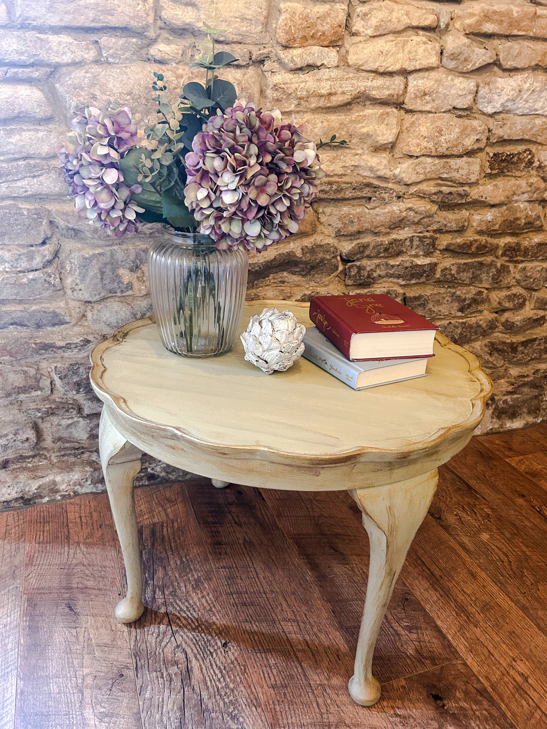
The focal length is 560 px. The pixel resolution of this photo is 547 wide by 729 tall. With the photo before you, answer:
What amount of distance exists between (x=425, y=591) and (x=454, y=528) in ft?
0.96

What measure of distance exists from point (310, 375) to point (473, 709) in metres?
0.78

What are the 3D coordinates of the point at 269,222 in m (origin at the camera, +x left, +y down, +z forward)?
(0.01, -0.26, 1.02)

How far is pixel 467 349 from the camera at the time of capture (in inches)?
80.6

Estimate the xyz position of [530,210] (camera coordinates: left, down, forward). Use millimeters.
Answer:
(-884, -528, 1907)

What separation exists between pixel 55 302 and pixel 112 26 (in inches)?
27.4

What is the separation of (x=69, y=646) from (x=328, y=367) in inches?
33.4

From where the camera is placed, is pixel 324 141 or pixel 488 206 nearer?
pixel 324 141

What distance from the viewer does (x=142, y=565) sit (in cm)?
149

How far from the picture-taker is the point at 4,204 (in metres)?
1.38

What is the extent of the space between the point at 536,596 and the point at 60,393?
55.4 inches

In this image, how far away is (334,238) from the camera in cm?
170

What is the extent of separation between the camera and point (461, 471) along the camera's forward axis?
1.95 m

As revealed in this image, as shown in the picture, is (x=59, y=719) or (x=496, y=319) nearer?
(x=59, y=719)

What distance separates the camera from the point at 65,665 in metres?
1.20

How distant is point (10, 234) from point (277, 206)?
791 millimetres

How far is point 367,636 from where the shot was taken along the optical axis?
112 centimetres

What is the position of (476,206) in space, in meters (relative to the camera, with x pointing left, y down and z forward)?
(-0.67, -0.52, 1.84)

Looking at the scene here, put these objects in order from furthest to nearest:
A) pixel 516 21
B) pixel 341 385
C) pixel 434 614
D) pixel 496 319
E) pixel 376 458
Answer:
pixel 496 319 → pixel 516 21 → pixel 434 614 → pixel 341 385 → pixel 376 458

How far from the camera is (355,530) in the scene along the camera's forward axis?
5.38 ft

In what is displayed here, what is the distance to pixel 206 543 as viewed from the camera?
1.55m

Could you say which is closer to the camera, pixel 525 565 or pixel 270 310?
pixel 270 310

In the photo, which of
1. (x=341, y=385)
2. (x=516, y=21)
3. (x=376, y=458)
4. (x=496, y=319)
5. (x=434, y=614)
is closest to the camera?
(x=376, y=458)
